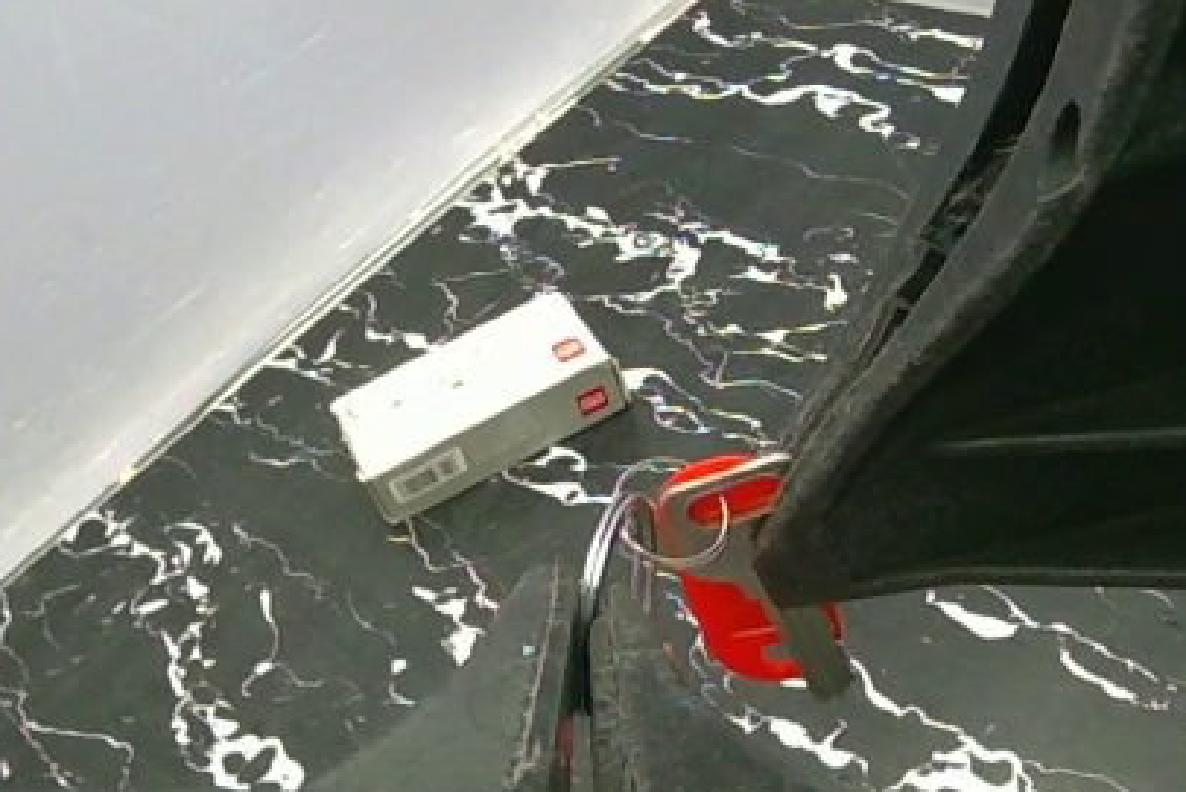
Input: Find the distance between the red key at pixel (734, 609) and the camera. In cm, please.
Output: Approximately 17.8 centimeters.
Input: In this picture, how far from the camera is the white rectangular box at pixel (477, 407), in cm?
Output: Approximately 46.7 centimeters.
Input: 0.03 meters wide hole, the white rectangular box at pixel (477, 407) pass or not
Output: No.
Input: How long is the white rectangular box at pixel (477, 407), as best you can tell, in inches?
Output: Approximately 4.4 inches.
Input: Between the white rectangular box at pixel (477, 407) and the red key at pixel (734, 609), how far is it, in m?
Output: Approximately 0.301 meters.
